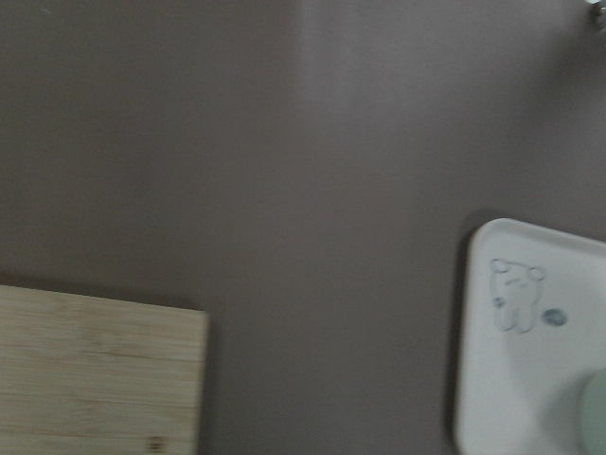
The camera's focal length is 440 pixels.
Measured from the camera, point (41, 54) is 0.306 metres away.
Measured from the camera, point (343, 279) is 0.355 metres away.
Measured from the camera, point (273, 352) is 0.334 metres away.
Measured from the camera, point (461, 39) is 0.408 metres away.
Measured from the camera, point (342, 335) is 0.351 metres away.
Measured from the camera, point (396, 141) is 0.379 metres away.
